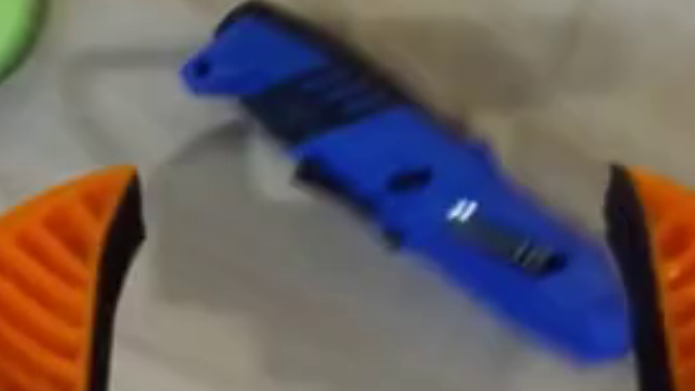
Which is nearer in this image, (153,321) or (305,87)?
(305,87)

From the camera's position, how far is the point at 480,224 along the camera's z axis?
1.130ft

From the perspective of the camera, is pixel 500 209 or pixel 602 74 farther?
pixel 602 74

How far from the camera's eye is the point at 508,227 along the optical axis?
34.7 cm

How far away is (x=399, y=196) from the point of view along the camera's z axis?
340 millimetres

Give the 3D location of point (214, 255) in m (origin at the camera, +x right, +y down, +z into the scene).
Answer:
(-0.053, 0.024, 0.372)

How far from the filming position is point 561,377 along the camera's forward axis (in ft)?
1.309

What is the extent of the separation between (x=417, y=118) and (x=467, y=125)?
0.046 m

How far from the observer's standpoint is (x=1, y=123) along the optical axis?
13.91 inches

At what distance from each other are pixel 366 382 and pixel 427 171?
3.96 inches

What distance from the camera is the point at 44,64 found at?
35.3 cm

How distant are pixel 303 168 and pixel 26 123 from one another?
10.7cm

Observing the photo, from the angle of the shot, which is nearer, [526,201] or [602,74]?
[526,201]

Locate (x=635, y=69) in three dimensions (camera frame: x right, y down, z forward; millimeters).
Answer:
(122, -53, 387)

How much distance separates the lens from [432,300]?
1.269 ft

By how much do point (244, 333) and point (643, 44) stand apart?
8.06 inches

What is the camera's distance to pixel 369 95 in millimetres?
336

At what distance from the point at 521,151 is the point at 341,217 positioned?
3.15 inches

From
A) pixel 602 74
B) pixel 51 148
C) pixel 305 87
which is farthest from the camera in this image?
pixel 602 74

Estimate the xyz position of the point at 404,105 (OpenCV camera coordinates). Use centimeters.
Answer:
(2.1, -3.3, 34.2)

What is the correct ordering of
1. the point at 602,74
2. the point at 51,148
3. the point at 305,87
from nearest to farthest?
the point at 305,87
the point at 51,148
the point at 602,74

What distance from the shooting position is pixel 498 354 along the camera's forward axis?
394 millimetres

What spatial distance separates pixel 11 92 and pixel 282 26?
0.108m
